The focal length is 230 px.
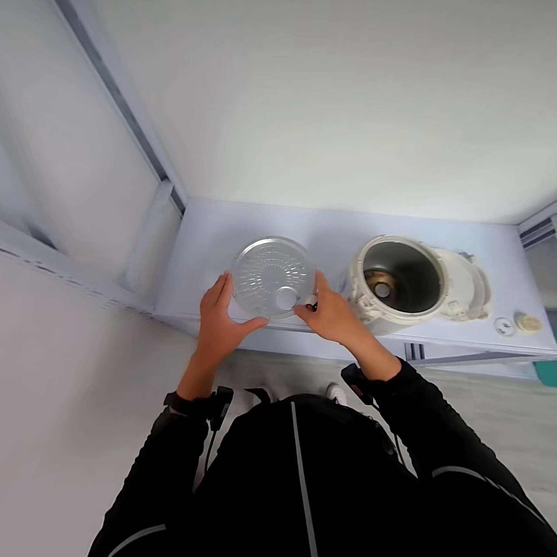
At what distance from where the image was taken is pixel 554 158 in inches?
25.87

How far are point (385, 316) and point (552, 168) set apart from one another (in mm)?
715

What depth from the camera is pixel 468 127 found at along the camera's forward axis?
756 mm

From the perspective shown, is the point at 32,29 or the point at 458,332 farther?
the point at 458,332

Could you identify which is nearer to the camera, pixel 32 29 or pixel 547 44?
pixel 32 29

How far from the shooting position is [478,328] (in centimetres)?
89.0

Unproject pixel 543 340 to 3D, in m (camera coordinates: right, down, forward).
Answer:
(0.779, 0.181, 0.688)

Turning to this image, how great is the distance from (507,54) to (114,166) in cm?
105.4

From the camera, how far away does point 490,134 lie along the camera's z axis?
733 millimetres

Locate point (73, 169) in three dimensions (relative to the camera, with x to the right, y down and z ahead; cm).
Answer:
(-37.2, -19.8, 42.5)

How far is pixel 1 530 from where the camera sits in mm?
317

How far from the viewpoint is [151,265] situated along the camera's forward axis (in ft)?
2.161

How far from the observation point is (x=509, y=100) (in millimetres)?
672

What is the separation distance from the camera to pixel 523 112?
66.2 centimetres

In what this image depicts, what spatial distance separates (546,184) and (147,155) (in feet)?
3.756

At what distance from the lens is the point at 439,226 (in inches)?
37.37

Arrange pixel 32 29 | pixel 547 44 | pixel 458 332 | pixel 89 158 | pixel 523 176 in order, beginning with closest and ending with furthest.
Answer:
pixel 32 29
pixel 89 158
pixel 547 44
pixel 523 176
pixel 458 332

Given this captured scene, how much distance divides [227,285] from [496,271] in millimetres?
939

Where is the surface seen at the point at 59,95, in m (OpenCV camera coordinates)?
(-0.366, -0.307, 0.392)

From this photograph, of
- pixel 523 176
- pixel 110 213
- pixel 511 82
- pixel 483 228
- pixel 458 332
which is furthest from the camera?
pixel 458 332

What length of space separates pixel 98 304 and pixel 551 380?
2.135 m

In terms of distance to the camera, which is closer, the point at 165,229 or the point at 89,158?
the point at 89,158

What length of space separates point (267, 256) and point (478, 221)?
0.846m
